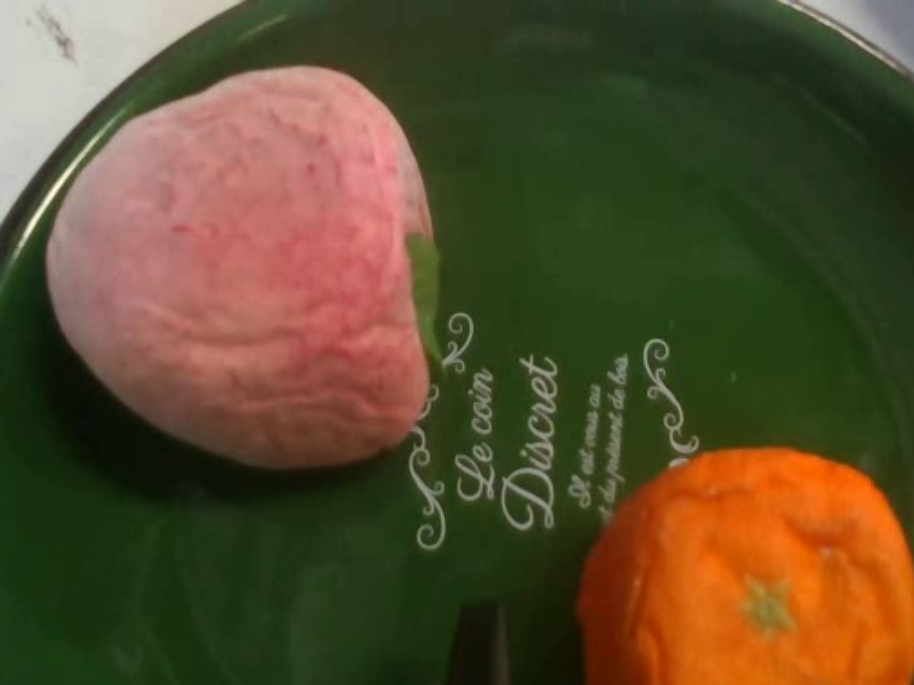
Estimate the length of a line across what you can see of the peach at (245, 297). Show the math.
Actual size: about 7.0 cm
Edge pixels: (215, 86), (270, 468)
Size in pixels = sqrt((270 - 215)^2 + (468 - 86)^2) = 386 px
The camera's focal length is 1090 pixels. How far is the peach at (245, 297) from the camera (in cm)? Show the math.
Distance from the camera = focal length * actual size / size in pixels = 1090 * 7.0 / 386 = 19.8 cm
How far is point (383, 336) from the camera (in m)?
0.189
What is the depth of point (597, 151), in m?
0.253
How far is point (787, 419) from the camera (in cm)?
23.9
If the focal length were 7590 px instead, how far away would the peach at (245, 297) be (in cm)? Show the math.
Distance from the camera = focal length * actual size / size in pixels = 7590 * 7.0 / 386 = 137.6 cm
